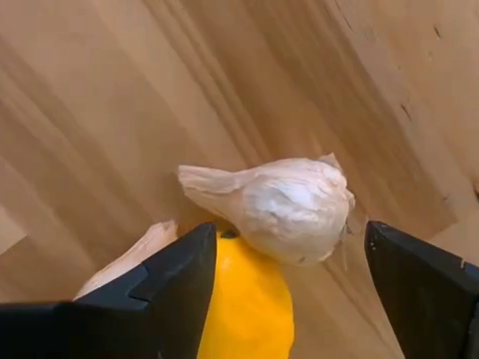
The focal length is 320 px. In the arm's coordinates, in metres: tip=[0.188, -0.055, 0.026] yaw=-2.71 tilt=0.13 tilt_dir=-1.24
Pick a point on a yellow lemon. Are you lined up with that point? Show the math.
Yellow lemon: pixel (244, 298)
Where the gripper would land: (297, 235)
Gap right in the image: about -0.019 m
Gap up in the image: about -0.024 m
Image right, in the arm's axes = (cos(yaw), sin(yaw)) = (cos(-2.71), sin(-2.71)) = (-0.908, -0.418)
Image up, in the arm's axes = (-sin(yaw), cos(yaw)) = (0.418, -0.908)
Move = gap right * image right + gap up * image up = -0.019 * (-0.908, -0.418) + (-0.024) * (0.418, -0.908) = (0.007, 0.030) m
Target = tip + move = (0.188, -0.055) + (0.007, 0.030) = (0.195, -0.025) m
Distance to move = sqrt(0.007^2 + 0.030^2) = 0.031 m
Lined up (within 0.02 m)? 0.031 >= 0.02, so no
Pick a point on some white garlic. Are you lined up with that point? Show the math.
White garlic: pixel (278, 207)
Where the gripper would land: (297, 235)
Gap right in the image: about -0.007 m
Gap up in the image: about 0.009 m
Image right, in the arm's axes = (cos(yaw), sin(yaw)) = (cos(-2.71), sin(-2.71)) = (-0.908, -0.418)
Image up, in the arm's axes = (-sin(yaw), cos(yaw)) = (0.418, -0.908)
Move = gap right * image right + gap up * image up = -0.007 * (-0.908, -0.418) + 0.009 * (0.418, -0.908) = (0.010, -0.005) m
Target = tip + move = (0.188, -0.055) + (0.010, -0.005) = (0.198, -0.060) m
Distance to move = sqrt(0.010^2 + (-0.005)^2) = 0.011 m
Lined up (within 0.02 m)? 0.011 < 0.02, so yes
